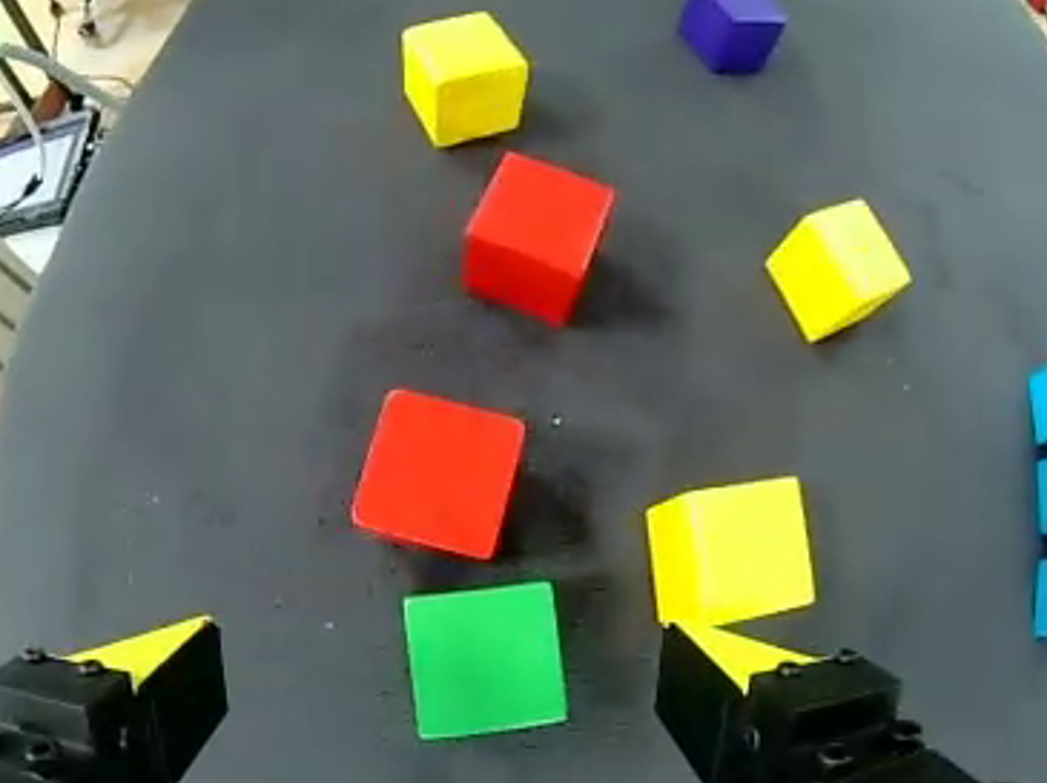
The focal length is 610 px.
> How wide does the hand have to open to take the red cube at (440, 474)? [centimetres] No need to be exact.
3 cm
> how far is it the yellow cube at (730, 549) to the loose green cube at (486, 661)
[A] 11 cm
[B] 23 cm
[C] 6 cm
C
